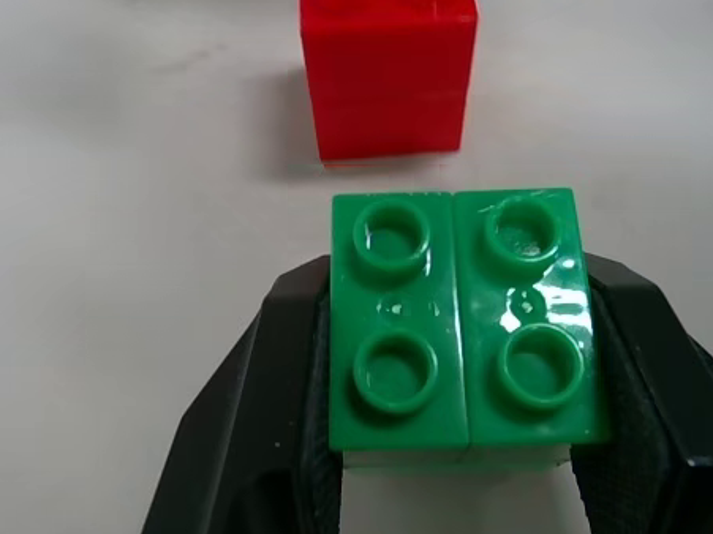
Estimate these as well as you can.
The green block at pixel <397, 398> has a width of 15 mm.
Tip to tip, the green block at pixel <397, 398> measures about 34 mm.
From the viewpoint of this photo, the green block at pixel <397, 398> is 71 mm away.
